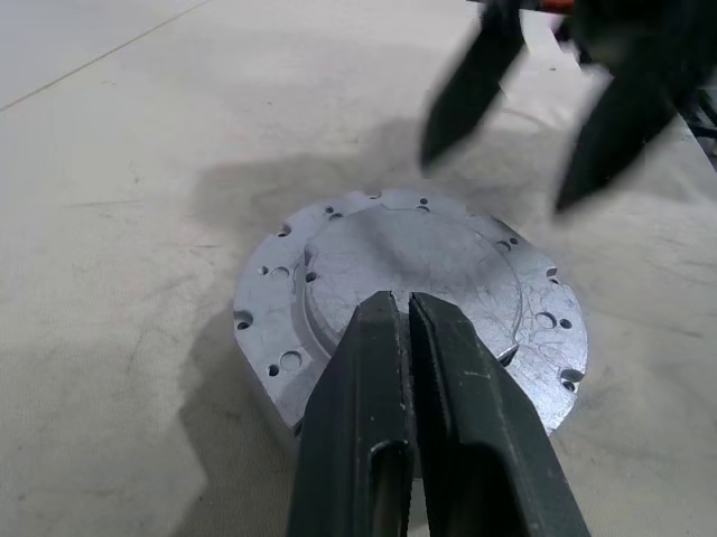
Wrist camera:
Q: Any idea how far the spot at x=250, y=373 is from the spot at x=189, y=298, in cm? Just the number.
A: 4.7
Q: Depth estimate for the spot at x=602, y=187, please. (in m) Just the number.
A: 0.123
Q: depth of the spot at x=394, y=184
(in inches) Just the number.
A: 7.9
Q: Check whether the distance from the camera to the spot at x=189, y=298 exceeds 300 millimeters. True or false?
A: false
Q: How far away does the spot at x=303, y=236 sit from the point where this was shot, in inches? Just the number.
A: 5.2
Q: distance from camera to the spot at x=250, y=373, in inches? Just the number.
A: 4.3
